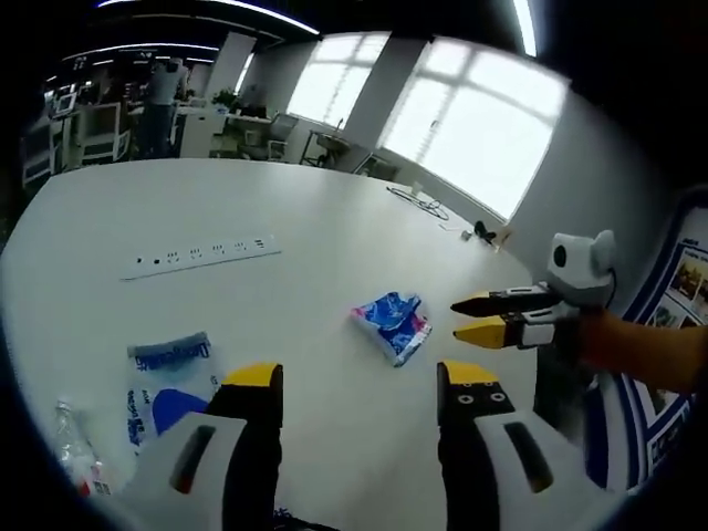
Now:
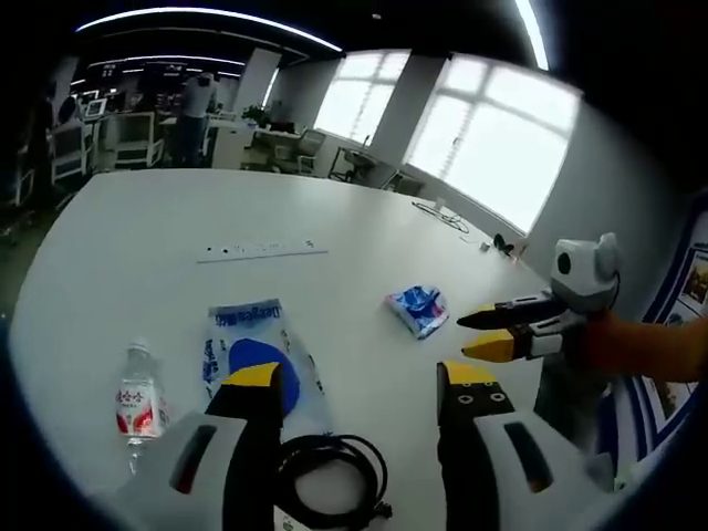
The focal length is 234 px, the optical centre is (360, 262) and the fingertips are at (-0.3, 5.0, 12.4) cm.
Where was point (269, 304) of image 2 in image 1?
[193, 342]
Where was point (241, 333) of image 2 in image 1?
[165, 380]
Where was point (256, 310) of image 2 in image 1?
[178, 350]
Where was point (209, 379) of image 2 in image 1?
[137, 441]
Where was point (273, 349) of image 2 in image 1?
[200, 401]
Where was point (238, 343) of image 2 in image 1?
[162, 394]
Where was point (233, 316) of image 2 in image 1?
[154, 358]
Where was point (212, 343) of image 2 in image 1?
[134, 395]
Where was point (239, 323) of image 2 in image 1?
[162, 367]
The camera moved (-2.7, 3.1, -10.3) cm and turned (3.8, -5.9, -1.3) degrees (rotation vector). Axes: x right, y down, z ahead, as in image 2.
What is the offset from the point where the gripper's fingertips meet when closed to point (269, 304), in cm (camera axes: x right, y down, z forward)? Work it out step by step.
Same point in image 1: (193, 342)
Lens distortion: too large to triangulate
Depth by eye ≈ 29.3 cm
Right of the camera ≈ -12.2 cm
Down from the camera ≈ 5.6 cm
From the fingertips = (right, down, depth) - fingertips = (-12.2, 5.6, 29.3) - (-0.3, 5.0, 12.4) = (-11.9, 0.6, 16.9) cm
Between the fingers? no
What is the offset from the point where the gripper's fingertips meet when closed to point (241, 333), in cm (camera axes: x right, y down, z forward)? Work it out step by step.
Same point in image 1: (165, 380)
Lens distortion: too large to triangulate
Depth by eye ≈ 25.6 cm
Right of the camera ≈ -14.8 cm
Down from the camera ≈ 8.9 cm
From the fingertips = (right, down, depth) - fingertips = (-14.8, 8.9, 25.6) - (-0.3, 5.0, 12.4) = (-14.5, 3.9, 13.2) cm
Between the fingers? no
